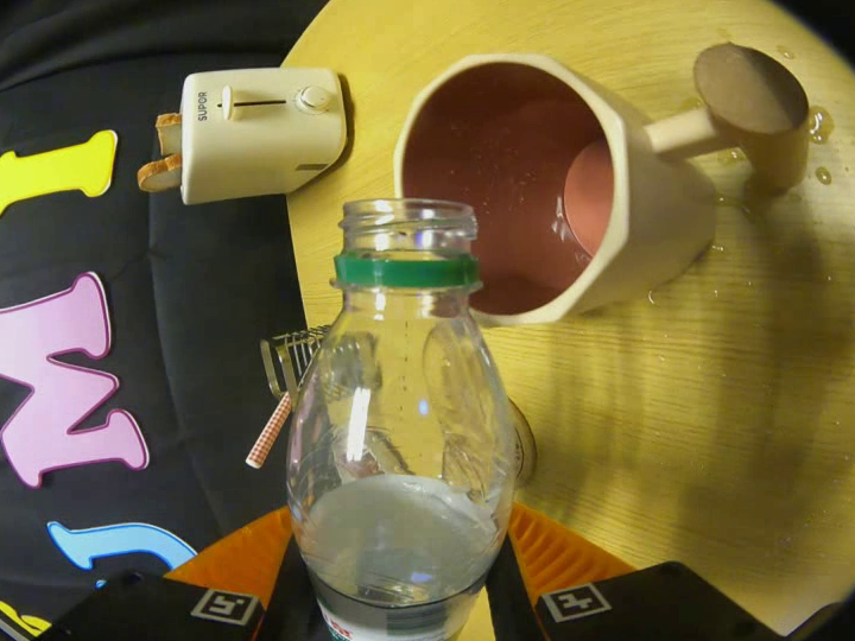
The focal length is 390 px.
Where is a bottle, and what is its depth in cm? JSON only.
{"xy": [400, 436], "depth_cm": 8.3}
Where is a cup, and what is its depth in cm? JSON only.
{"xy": [543, 185], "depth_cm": 16.7}
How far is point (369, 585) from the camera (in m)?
0.08
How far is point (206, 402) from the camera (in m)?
0.55
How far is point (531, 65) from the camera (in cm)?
7.7
